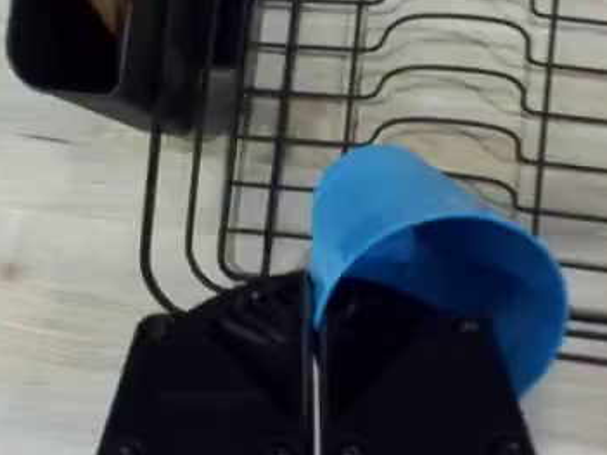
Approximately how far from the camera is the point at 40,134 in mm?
392

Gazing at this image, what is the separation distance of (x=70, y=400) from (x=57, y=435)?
22 millimetres

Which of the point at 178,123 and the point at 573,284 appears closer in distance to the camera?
the point at 178,123

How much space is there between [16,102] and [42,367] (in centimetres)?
16.4

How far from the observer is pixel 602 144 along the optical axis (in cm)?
36.3

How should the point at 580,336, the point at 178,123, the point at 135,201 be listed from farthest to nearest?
the point at 135,201 → the point at 580,336 → the point at 178,123

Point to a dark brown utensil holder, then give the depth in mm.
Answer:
(92, 18), 311 mm

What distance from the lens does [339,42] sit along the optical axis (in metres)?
0.380

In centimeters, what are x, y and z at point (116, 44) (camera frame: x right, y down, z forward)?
(-9.2, -9.0, 31.2)

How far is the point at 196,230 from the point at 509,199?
0.185 m

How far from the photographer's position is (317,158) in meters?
0.374

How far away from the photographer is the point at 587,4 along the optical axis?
1.210 feet

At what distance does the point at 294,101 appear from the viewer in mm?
380

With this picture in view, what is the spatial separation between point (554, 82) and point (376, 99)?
4.07 inches

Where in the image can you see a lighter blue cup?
(440, 269)

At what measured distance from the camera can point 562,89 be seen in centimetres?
36.7

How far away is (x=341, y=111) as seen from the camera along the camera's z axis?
37.7 centimetres

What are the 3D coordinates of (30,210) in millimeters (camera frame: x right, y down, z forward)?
(-168, -11, 390)

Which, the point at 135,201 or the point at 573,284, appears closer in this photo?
the point at 573,284
